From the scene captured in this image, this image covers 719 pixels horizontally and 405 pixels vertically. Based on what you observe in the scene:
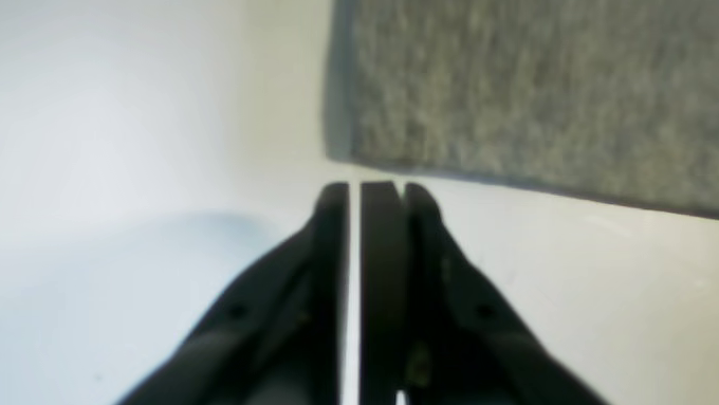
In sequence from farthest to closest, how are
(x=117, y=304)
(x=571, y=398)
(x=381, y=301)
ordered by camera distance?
(x=117, y=304) > (x=381, y=301) > (x=571, y=398)

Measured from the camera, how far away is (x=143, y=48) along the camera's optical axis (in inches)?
5.43

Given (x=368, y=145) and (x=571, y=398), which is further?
(x=368, y=145)

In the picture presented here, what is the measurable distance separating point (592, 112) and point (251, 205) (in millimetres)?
91

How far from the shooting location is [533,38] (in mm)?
150

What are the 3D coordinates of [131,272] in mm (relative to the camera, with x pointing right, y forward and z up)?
(-54, 136, -17)

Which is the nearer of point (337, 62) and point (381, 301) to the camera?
point (381, 301)

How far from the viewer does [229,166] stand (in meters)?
0.140

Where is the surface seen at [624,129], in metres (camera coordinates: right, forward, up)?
(0.070, 0.153, 0.019)

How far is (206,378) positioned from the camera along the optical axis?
0.069m

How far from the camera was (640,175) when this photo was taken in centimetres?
15.3

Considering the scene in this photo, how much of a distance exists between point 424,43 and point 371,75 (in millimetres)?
16

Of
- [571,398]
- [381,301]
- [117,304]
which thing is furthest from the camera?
[117,304]

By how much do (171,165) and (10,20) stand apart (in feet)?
0.155

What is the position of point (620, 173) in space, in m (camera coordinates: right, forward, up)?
(0.069, 0.152, 0.007)

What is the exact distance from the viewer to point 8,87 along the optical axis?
13.4 centimetres

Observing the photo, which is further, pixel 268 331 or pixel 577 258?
pixel 577 258

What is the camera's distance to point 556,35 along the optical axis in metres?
0.151

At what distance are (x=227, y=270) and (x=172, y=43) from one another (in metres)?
0.054

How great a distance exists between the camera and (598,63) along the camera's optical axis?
0.499ft

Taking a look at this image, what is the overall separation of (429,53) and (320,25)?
1.08 inches

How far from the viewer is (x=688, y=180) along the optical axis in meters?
0.156

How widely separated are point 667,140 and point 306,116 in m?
0.097
